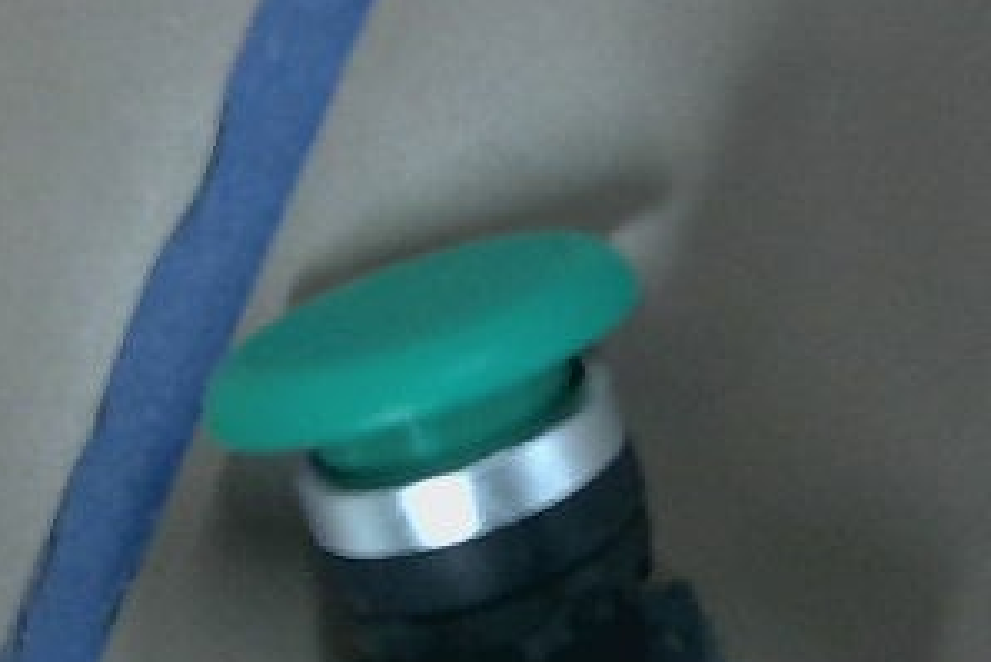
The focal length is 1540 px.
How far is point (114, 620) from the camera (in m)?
0.160
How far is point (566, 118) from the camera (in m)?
0.149
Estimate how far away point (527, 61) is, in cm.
14.8
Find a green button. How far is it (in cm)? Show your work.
Pixel: (427, 364)
Edge pixels: (228, 444), (632, 282)
Size in the image = √((632 - 228)² + (444 - 282)²) = 435 px
Real size ≈ 3.5 cm
Distance from the camera = focal length · real size / size in the image = 1540 · 3.5 / 435 = 12.4 cm
